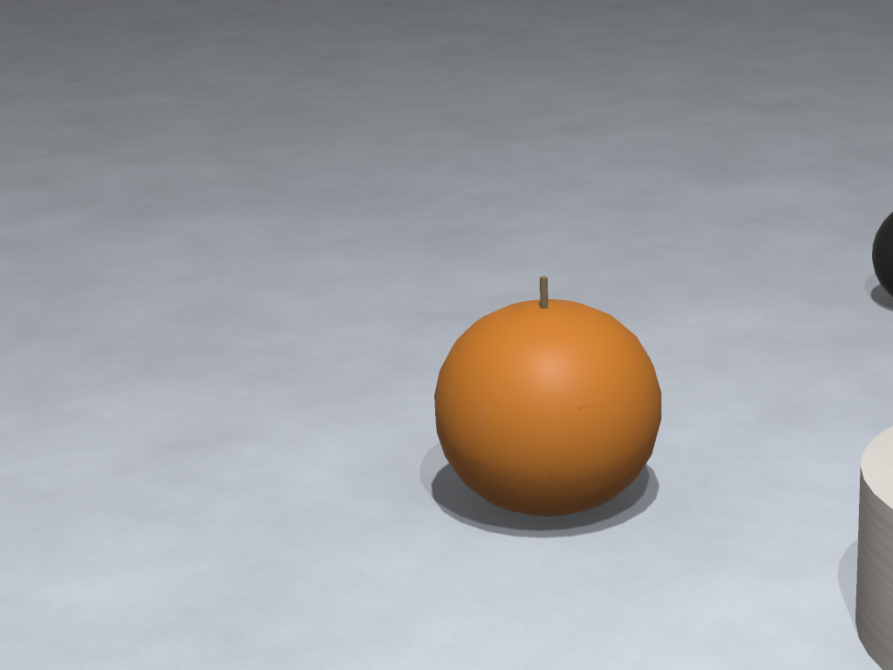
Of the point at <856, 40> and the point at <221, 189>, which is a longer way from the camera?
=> The point at <856, 40>
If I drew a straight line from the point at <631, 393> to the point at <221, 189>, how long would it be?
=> 0.525 metres
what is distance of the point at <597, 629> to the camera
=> 0.492 metres
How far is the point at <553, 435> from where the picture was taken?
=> 0.529 metres
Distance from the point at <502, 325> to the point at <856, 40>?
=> 0.936 metres
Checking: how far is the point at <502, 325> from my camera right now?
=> 0.547 metres
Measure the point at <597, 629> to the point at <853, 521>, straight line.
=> 0.108 metres
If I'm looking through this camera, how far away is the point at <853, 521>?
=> 0.551 metres
